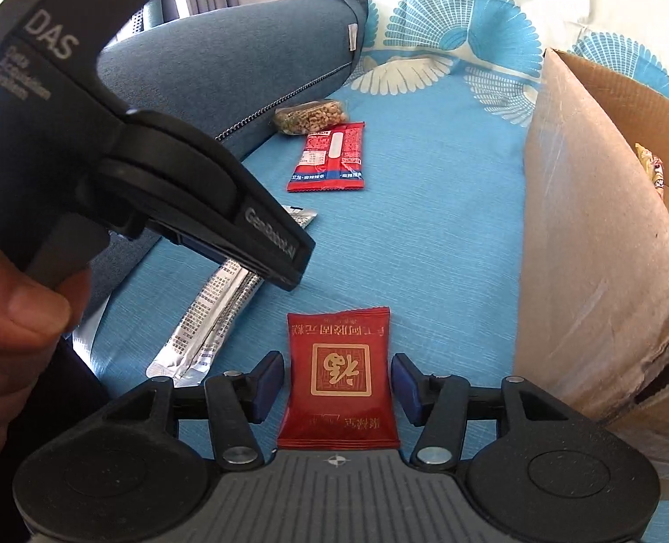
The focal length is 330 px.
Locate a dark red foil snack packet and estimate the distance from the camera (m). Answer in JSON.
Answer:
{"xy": [340, 379], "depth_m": 0.125}

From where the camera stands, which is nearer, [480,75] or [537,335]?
[537,335]

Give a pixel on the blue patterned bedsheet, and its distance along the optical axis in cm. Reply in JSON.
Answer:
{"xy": [430, 234], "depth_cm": 23.8}

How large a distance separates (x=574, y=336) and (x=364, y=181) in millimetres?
225

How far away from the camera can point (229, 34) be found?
0.273 meters

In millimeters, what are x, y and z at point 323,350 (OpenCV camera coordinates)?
(-5, 33, 133)

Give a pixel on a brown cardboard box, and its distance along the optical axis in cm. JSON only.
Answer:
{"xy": [584, 261], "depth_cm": 9.8}

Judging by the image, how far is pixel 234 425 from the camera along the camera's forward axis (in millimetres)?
66

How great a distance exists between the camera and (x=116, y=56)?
0.636 feet

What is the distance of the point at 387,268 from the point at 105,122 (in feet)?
0.611

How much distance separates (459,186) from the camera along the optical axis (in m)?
0.277

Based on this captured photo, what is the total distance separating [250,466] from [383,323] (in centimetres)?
9.8

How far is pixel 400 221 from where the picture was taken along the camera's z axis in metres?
0.250

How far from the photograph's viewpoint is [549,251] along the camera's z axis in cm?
15.0

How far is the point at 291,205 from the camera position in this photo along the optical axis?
0.271 meters

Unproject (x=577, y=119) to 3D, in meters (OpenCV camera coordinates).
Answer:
(0.122, -0.078, 0.118)

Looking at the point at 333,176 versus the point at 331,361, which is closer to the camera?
the point at 331,361

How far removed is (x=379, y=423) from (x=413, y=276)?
119mm

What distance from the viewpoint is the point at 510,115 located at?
385mm

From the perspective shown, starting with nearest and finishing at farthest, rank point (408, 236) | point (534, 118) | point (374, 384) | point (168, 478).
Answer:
point (168, 478)
point (374, 384)
point (408, 236)
point (534, 118)
